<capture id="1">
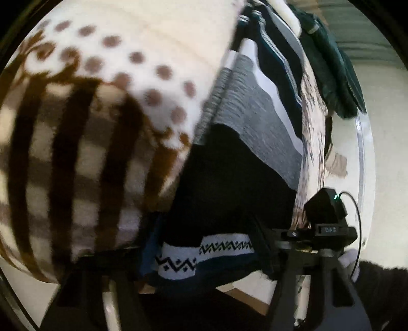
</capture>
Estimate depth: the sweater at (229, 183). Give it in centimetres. Approx. 13.1 cm.
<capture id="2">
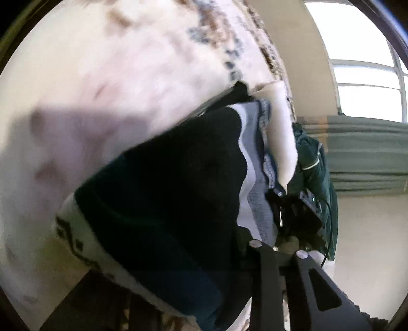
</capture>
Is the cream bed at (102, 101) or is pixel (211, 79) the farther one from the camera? Pixel (211, 79).
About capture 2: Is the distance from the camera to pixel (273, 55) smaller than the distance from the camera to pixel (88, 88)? No.
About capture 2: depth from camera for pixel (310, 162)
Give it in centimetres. Approx. 59.0 cm.
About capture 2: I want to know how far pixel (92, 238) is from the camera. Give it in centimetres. Approx. 6.1 cm.
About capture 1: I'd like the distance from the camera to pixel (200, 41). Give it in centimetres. Approx. 11.6 cm.
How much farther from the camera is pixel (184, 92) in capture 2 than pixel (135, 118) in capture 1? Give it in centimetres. 3.9 cm.
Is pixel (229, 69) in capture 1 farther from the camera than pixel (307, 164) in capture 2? No.
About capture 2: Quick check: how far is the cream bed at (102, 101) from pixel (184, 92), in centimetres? Approx. 7.7 cm.
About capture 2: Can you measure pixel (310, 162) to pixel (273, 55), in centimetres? Approx. 60.6 cm.
